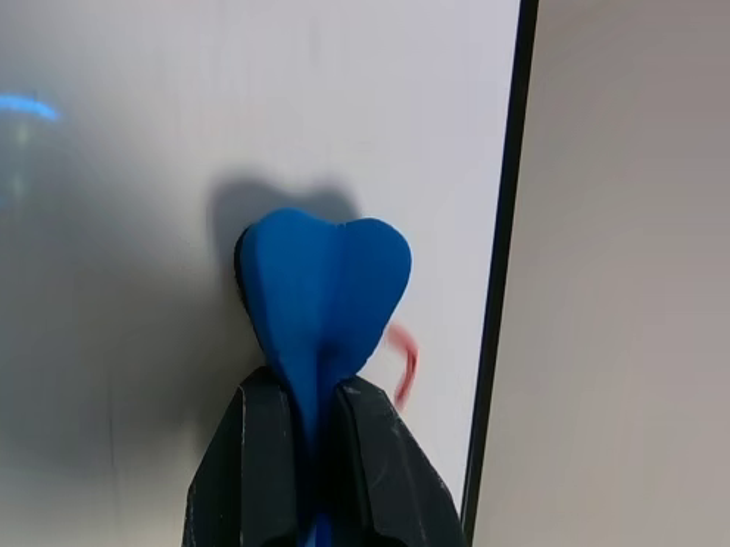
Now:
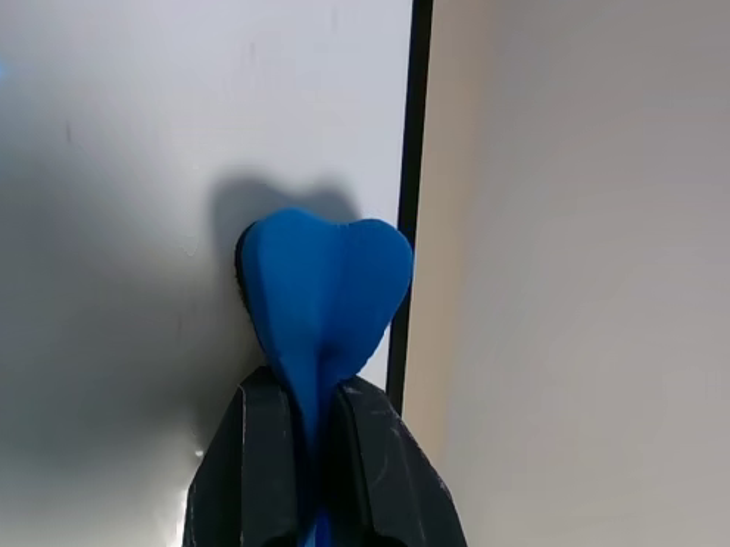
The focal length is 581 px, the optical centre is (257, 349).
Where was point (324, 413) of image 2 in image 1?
on the gripper
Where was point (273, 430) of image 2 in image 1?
on the gripper
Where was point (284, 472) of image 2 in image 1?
on the gripper
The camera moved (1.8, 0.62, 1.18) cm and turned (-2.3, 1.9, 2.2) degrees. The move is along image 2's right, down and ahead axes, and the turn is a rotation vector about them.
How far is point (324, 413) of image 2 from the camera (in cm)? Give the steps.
Match in image 1: it moves with the camera, so can't triangulate
Estimated depth ≈ 11.4 cm
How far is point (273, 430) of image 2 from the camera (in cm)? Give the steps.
Match in image 1: it moves with the camera, so can't triangulate
Estimated depth ≈ 9.8 cm
